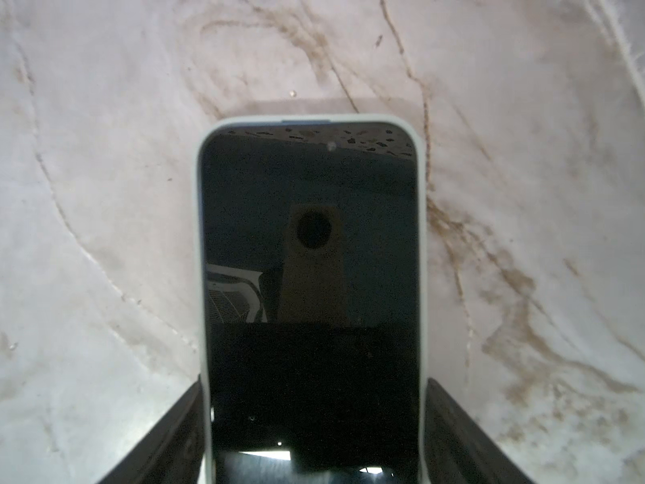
**Question:** What depth does the camera see the phone case located at x=422, y=251 at?
[1] 16.3 cm
[2] 9.7 cm
[3] 27.3 cm
[4] 5.8 cm
**Answer:** 2

**Question:** Range to the spot at pixel x=108, y=298?
[1] 38.0 cm
[2] 19.1 cm
[3] 9.6 cm
**Answer:** 3

**Question:** Can you tell how far the spot at pixel x=355, y=155 is from the camera?
[1] 16.9 cm
[2] 31.0 cm
[3] 9.2 cm
[4] 56.9 cm
**Answer:** 3

**Question:** Next, the distance between the spot at pixel x=502, y=266 and the phone case located at x=422, y=251.
[1] 5.6 cm
[2] 3.2 cm
[3] 1.8 cm
**Answer:** 2

**Question:** In three-dimensional space, how far apart are the spot at pixel x=355, y=155 and the spot at pixel x=108, y=298?
[1] 21.8 cm
[2] 2.1 cm
[3] 4.5 cm
[4] 9.9 cm
**Answer:** 4

**Question:** How much distance separates the camera from the spot at pixel x=50, y=252?
[1] 15.7 cm
[2] 9.4 cm
**Answer:** 2

**Question:** Quick check: how far is the spot at pixel x=475, y=253 from the spot at pixel x=243, y=101?
[1] 68.5 cm
[2] 35.9 cm
[3] 18.8 cm
[4] 9.9 cm
**Answer:** 4

